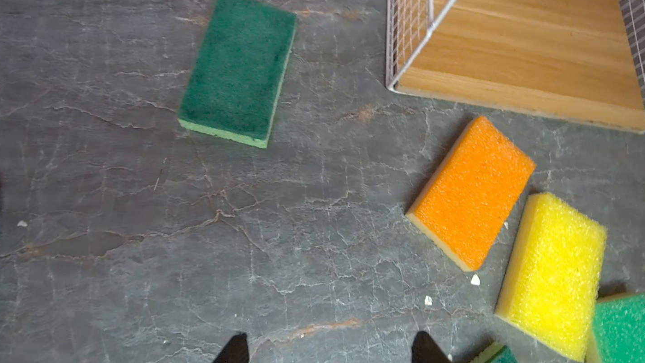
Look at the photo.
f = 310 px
If this photo were rotated 180 degrees, would the orange sponge @ x=460, y=209 end up right of centre? Format: JSON
Answer:
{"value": "no"}
Going from the top of the image toward the bottom, which do you get to later: the orange sponge @ x=460, y=209 or the yellow sponge @ x=547, y=297? Format: JSON
Answer:
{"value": "the yellow sponge"}
